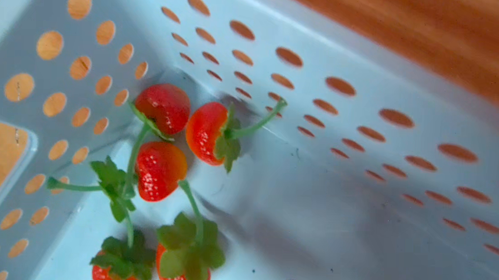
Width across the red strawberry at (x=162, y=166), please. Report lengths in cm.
My estimate is 2.3cm.
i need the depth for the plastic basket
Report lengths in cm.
11.8cm.
